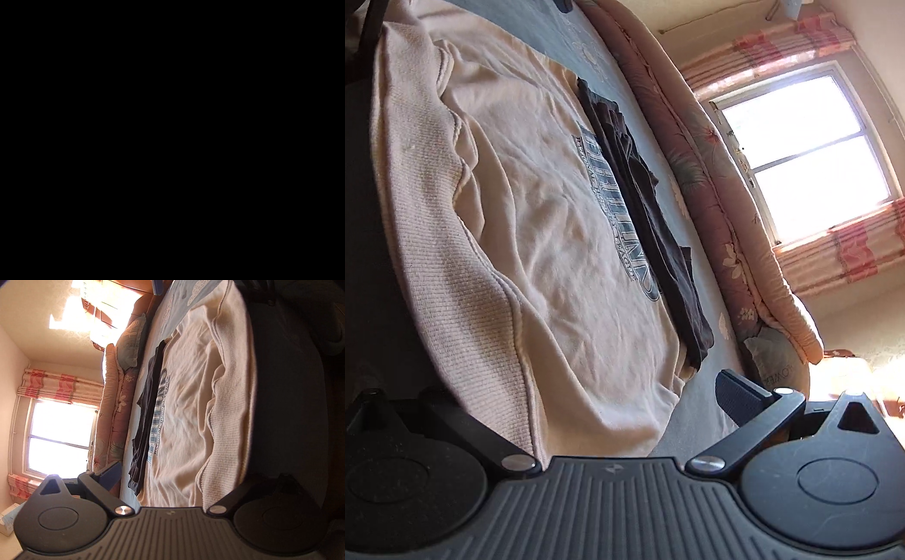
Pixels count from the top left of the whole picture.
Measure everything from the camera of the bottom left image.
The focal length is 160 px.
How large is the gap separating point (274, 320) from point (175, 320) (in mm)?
373

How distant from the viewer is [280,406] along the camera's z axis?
104mm

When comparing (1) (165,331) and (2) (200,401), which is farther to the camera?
(1) (165,331)

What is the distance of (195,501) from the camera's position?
5.99 inches

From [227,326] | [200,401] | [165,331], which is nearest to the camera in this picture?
[227,326]

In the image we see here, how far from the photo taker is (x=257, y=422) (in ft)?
0.379

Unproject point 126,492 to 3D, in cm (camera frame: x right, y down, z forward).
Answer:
(-21.2, 31.8, 69.5)

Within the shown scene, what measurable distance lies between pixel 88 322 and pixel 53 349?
112.1cm

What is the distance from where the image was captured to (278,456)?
0.101 metres

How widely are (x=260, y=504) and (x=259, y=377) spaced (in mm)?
101

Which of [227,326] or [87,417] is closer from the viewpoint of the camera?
[227,326]

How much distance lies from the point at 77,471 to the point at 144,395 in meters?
2.572

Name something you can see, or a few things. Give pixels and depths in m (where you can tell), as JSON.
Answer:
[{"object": "dark garment", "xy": [144, 417]}, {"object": "long pink quilt", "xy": [112, 417], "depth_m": 1.078}, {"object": "bed", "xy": [159, 323]}, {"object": "cream sweatshirt", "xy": [187, 401], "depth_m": 0.233}, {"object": "grey-green pillow", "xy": [130, 342], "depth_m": 0.966}]

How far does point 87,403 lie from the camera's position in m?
2.332

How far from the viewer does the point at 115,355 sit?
1082 mm

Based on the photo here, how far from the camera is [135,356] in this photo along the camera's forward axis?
37.92 inches

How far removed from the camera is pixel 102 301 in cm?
88.3

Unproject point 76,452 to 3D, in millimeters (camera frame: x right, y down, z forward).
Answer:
(-1619, 457, 2410)
